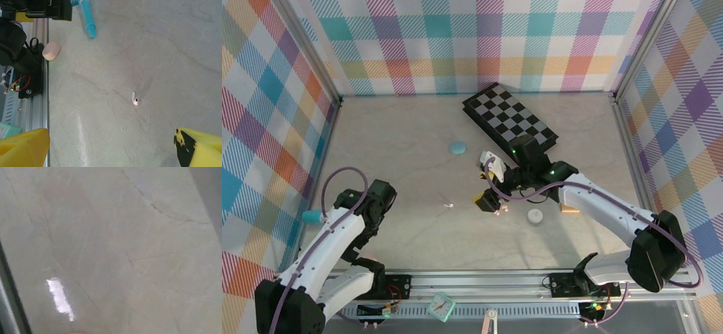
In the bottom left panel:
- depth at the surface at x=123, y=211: 18.8 cm
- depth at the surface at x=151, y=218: 18.5 cm
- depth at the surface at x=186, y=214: 18.2 cm
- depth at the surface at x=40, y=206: 19.7 cm
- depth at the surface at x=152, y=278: 18.3 cm
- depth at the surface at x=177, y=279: 18.1 cm
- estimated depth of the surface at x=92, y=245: 19.0 cm
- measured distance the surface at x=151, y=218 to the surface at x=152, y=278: 3.6 cm
